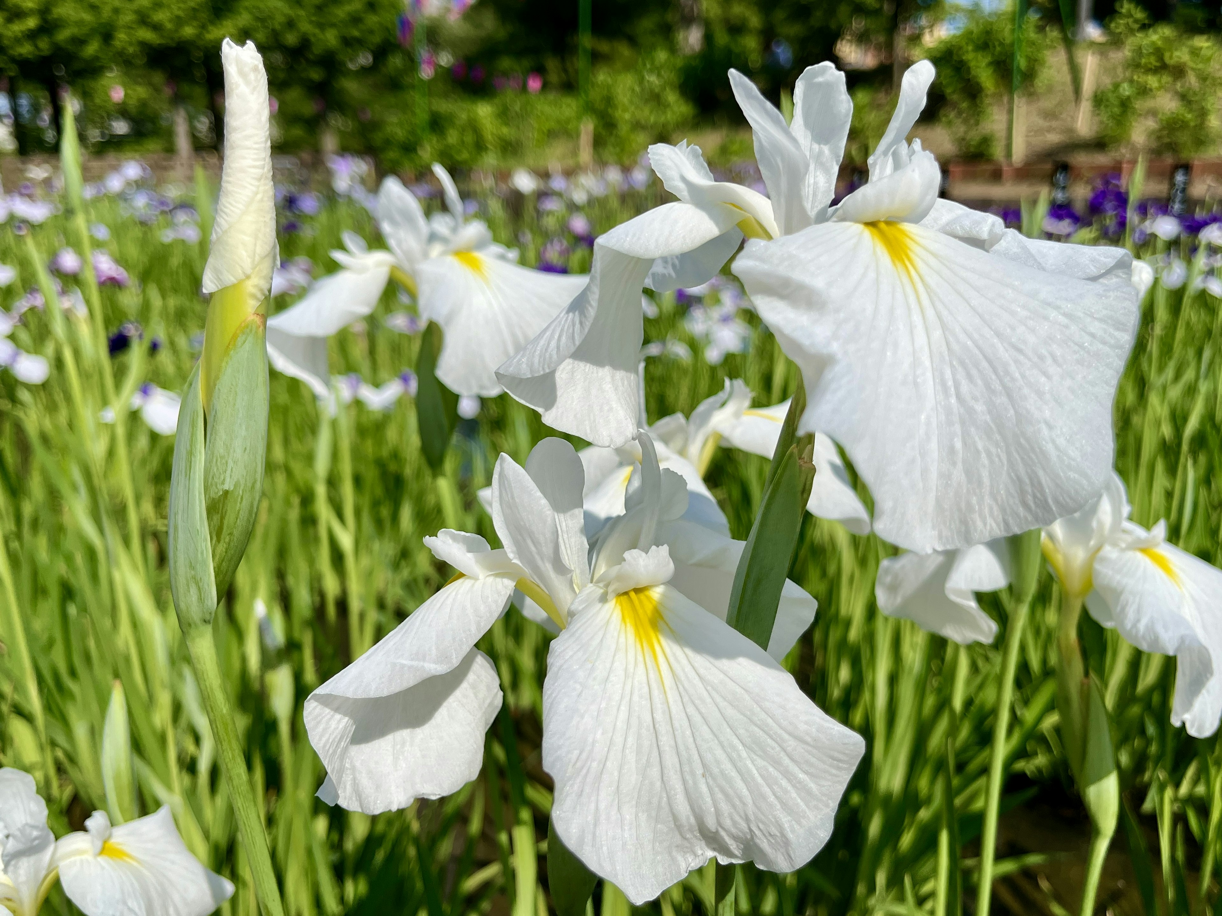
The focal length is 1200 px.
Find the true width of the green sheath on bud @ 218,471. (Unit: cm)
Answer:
2.0 centimetres
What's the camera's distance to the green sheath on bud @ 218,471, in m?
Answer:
0.268 metres
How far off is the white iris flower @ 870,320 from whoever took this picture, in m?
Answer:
0.246 metres
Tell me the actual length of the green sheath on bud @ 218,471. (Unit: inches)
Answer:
3.0 inches
